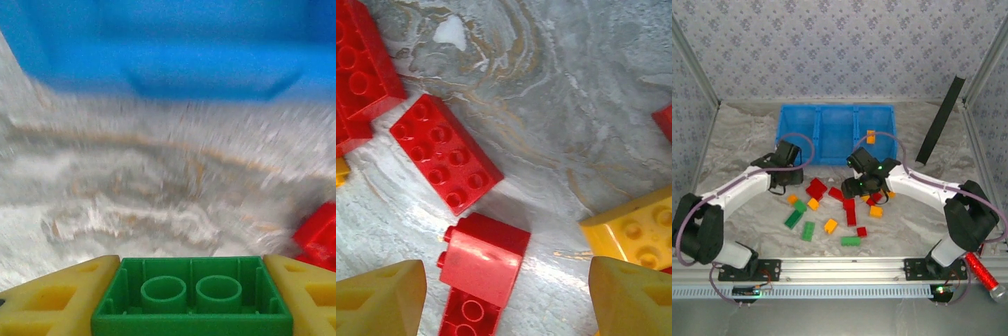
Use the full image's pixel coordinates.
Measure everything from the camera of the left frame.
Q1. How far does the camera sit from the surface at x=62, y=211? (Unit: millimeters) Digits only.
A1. 168

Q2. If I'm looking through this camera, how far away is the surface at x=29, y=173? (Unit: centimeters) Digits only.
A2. 16.9

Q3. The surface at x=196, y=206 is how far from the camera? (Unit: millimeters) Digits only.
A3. 164

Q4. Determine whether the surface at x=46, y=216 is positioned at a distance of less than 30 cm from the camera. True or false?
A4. True

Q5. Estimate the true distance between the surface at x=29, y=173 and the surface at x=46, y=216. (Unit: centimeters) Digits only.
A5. 2.8

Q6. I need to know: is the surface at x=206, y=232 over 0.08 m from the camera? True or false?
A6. True

